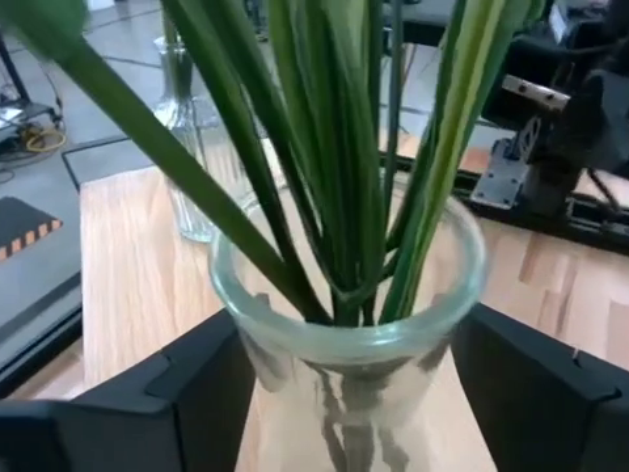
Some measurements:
- Is it the spot at 355,216 or the spot at 167,443 that's farther from the camera?
= spot at 355,216
- Estimate how far the spot at 220,421 lies from the spot at 495,441 in the physical scene. I need it in meters. Just the number.
= 0.05
- distance from camera to the spot at 531,241, in meters? Just the number.
= 0.35
- Depth reading at the spot at 495,441, in meters? Just the number.
= 0.08
- How far does the camera sit from the spot at 561,417, in meters? Just the number.
= 0.06
- If you stretched a string from the spot at 167,443 straight to the spot at 561,417, how long would it be, in meters? Just the number.
= 0.06
